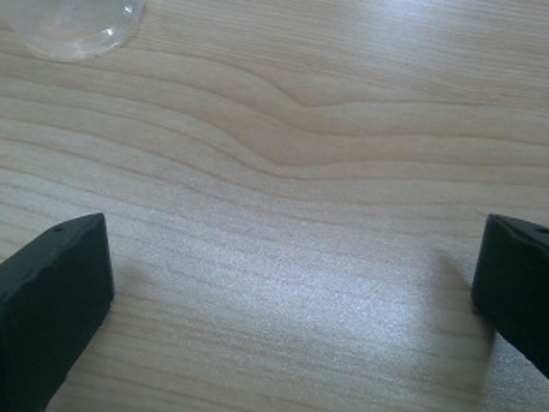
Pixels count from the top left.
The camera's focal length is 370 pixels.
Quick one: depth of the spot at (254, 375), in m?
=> Approx. 0.089 m.
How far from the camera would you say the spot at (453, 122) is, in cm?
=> Approx. 12.6 cm.
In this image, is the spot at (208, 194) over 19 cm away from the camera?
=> No.
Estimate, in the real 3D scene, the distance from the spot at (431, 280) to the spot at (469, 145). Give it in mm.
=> Approx. 49 mm.
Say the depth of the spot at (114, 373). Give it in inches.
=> Approx. 3.4 in.
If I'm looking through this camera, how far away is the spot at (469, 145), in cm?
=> Approx. 12.2 cm.
